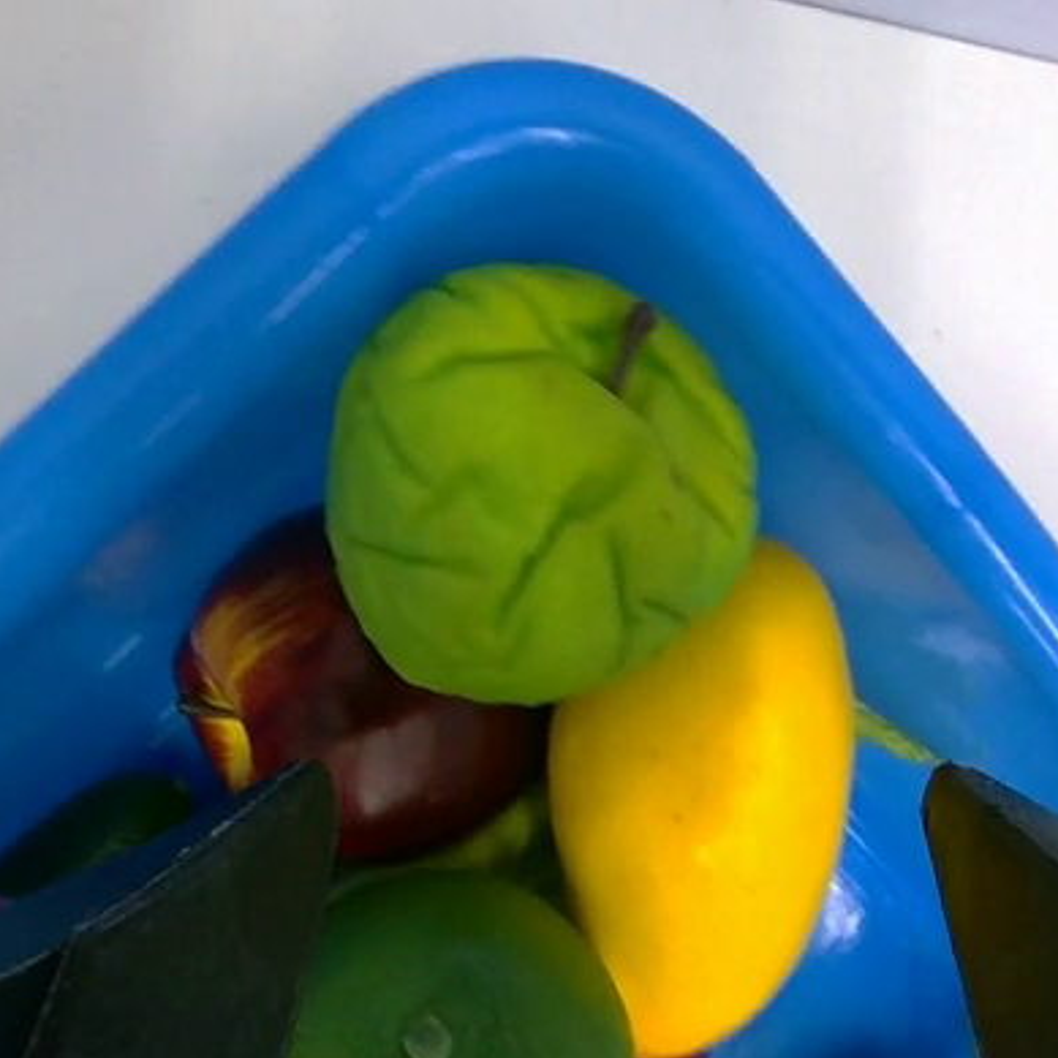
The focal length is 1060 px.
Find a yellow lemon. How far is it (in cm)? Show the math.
Position in the image: (697, 771)
Edges: (550, 799), (847, 799)
Span in pixels = 847 - 550 = 297 px
Physical span ~ 6.0 cm
Depth = focal length * physical span / span in pixels = 1060 * 6.0 / 297 = 21.4 cm
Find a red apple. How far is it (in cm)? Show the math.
Position in the image: (281, 678)
Edges: (208, 593), (474, 826)
Span in pixels = sqrt((474 - 208)**2 + (826 - 593)**2) = 354 px
Physical span ~ 6.8 cm
Depth = focal length * physical span / span in pixels = 1060 * 6.8 / 354 = 20.4 cm
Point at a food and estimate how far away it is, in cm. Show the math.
Position in the image: (542, 474)
Edges: (421, 291), (635, 664)
Span in pixels = sqrt((635 - 421)**2 + (664 - 291)**2) = 430 px
Physical span ~ 6.2 cm
Depth = focal length * physical span / span in pixels = 1060 * 6.2 / 430 = 15.3 cm
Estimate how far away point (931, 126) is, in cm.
30.2
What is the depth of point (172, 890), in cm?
9.8
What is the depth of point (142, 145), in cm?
24.5
